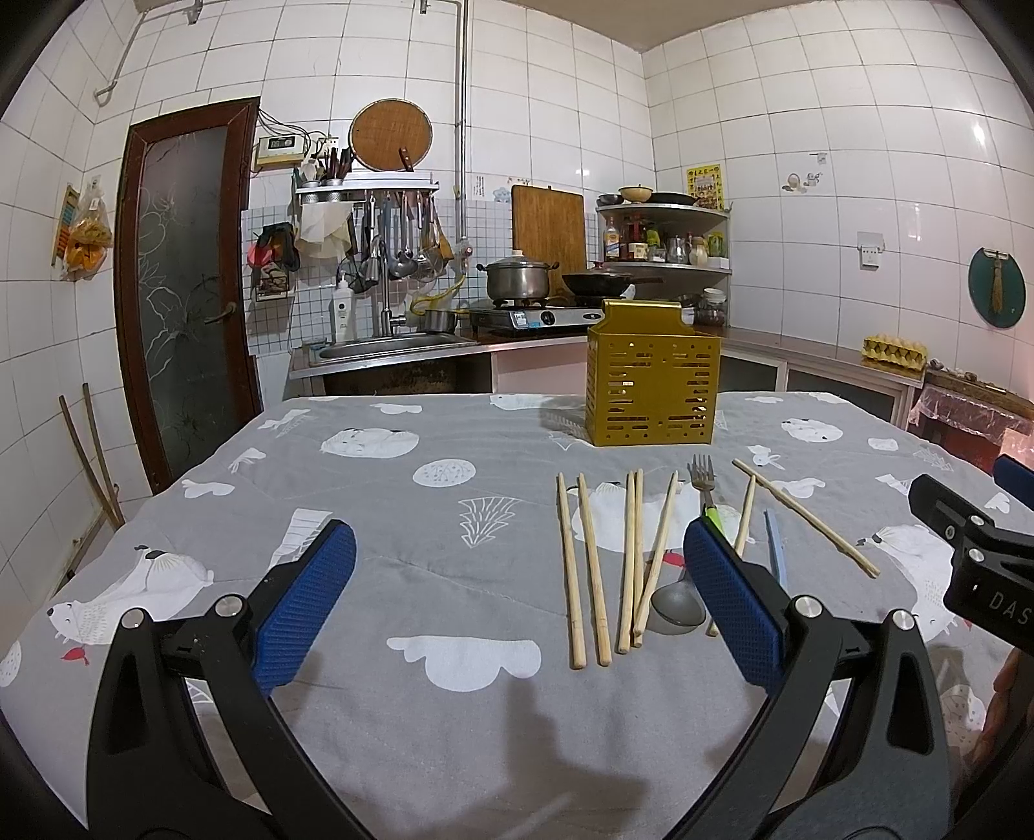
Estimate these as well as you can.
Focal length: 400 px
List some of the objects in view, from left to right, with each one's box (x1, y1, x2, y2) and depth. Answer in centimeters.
metal sink: [310, 333, 474, 365]; 128.4 cm
gray spoon: [388, 194, 417, 279]; 147.7 cm
stainless steel pot: [421, 309, 458, 333]; 159.0 cm
gas stove: [469, 300, 603, 335]; 133.5 cm
stainless steel pot: [476, 251, 559, 300]; 144.0 cm
rectangular wooden cutting board: [512, 185, 587, 296]; 184.7 cm
wooden chopstick: [556, 473, 587, 669]; 17.4 cm
black frying pan: [563, 271, 661, 298]; 161.9 cm
wooden chopstick: [578, 473, 611, 666]; 19.1 cm
yellow utensil holder: [586, 299, 721, 446]; 43.4 cm
wooden chopstick: [616, 471, 637, 654]; 18.8 cm
gray spoon: [651, 566, 707, 632]; 20.8 cm
blue knife: [764, 509, 787, 590]; 23.2 cm

